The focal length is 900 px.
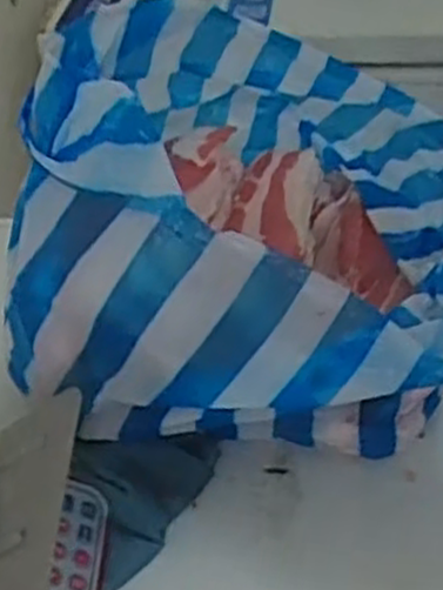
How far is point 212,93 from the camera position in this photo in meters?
0.73

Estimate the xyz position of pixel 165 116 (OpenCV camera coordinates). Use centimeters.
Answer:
(-4.5, -14.3, 74.7)

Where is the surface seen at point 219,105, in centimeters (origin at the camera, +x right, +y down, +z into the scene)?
(-0.1, -15.3, 74.9)

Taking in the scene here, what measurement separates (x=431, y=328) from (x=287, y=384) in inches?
3.88

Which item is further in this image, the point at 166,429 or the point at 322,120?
the point at 322,120

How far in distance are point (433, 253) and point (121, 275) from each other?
233mm

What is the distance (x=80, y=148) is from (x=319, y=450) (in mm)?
288

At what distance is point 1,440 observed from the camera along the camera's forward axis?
594 mm

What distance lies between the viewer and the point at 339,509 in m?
0.67

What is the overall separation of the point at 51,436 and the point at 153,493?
0.13m

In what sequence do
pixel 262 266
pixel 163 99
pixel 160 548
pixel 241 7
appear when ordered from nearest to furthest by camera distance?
pixel 262 266 < pixel 160 548 < pixel 163 99 < pixel 241 7

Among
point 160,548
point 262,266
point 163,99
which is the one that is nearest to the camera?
point 262,266

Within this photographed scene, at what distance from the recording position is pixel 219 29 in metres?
0.68

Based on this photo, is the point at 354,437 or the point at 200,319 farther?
the point at 354,437

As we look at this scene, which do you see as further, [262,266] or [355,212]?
[355,212]

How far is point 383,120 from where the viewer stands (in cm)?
73.2

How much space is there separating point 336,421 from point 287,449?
0.07 metres

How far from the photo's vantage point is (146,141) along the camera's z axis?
563 millimetres

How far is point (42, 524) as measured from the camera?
0.53 m

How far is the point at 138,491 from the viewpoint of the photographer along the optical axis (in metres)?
0.66

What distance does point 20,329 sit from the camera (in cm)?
66.7

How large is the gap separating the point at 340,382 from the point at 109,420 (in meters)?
0.18

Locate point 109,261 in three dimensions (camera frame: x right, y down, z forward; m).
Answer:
(-0.073, -0.021, 0.600)
